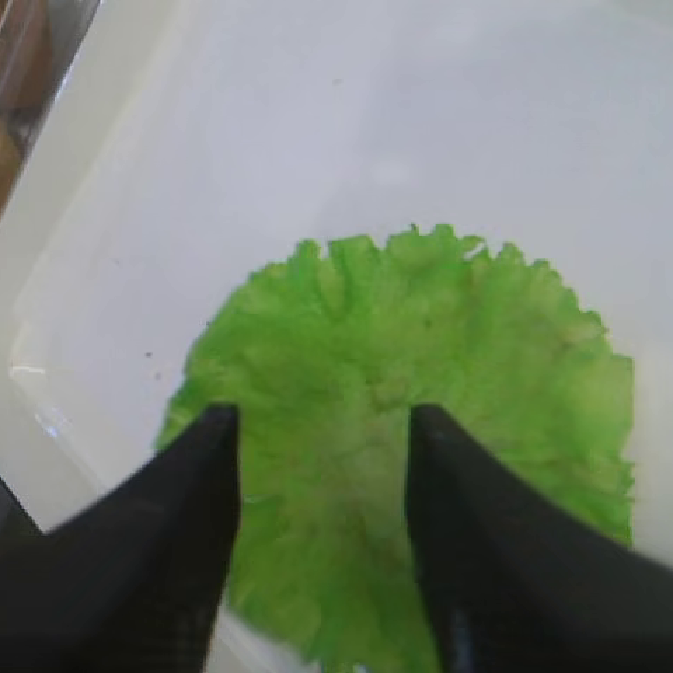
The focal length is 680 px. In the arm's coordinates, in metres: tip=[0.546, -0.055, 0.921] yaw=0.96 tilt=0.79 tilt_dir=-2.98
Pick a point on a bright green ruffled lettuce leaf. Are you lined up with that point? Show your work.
Bright green ruffled lettuce leaf: pixel (338, 340)
Going straight down, the gripper lands at: (485, 444)
Error right in the image ≈ -0.032 m
Error up in the image ≈ 0.029 m
Image right, in the arm's axes = (cos(yaw), sin(yaw)) = (cos(0.96), sin(0.96)) = (0.574, 0.819)
Image up, in the arm's axes = (-sin(yaw), cos(yaw)) = (-0.819, 0.574)
Move = error right * image right + error up * image up = -0.032 * (0.574, 0.819) + 0.029 * (-0.819, 0.574) = (-0.042, -0.010) m
Target = tip + move = (0.546, -0.055) + (-0.042, -0.010) = (0.504, -0.065) m
Distance to move = sqrt((-0.042)^2 + (-0.010)^2) = 0.043 m
Lined up (within 0.02 m)? 0.043 >= 0.02, so no
